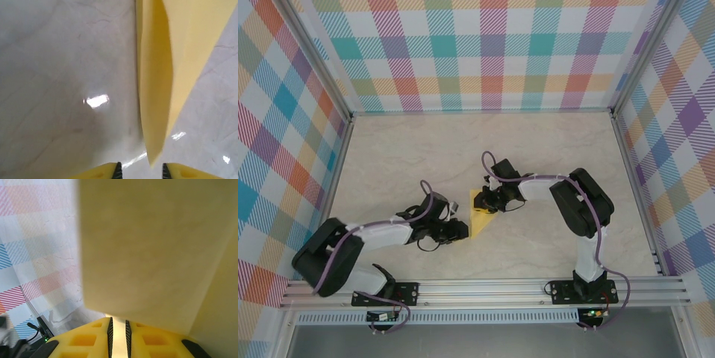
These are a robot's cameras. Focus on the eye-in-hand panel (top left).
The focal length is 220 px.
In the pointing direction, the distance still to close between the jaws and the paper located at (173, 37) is 0.040 metres.
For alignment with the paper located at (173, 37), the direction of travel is right.
